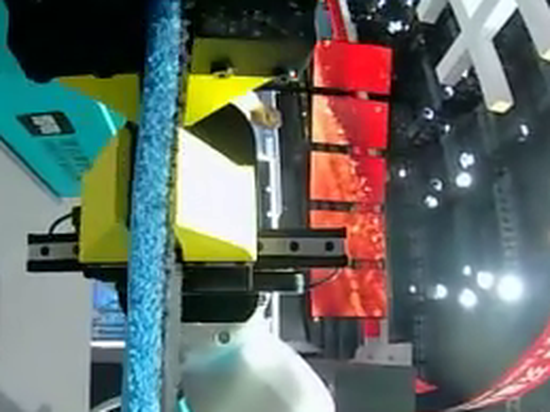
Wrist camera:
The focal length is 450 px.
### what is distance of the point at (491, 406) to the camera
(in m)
4.45 meters from the camera.

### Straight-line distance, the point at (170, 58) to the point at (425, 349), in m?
Roughly 6.16 meters in a straight line.

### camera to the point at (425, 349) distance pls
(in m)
Depth: 5.58 meters.

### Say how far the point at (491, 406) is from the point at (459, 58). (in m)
roughly 4.02 meters

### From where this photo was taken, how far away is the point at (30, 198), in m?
Estimated at 0.56 meters.

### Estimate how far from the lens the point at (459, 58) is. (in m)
The point at (459, 58) sits about 5.10 meters away.

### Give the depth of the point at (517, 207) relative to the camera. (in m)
I'd estimate 4.82 meters.

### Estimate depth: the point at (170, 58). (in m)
The camera is 0.08 meters from the point at (170, 58).

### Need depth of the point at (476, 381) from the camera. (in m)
Roughly 4.71 meters from the viewpoint.

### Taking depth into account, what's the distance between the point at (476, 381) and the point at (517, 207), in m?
It's about 2.04 meters.

